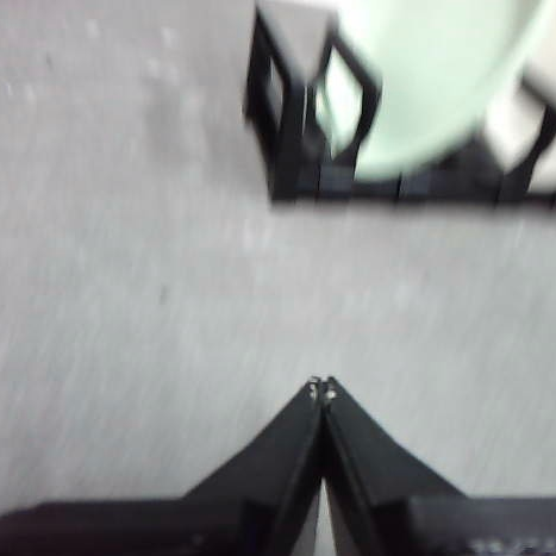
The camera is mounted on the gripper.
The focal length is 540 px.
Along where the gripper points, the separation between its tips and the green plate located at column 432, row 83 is 26 cm.
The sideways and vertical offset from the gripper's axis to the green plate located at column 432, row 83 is 7 cm to the right and 7 cm up.
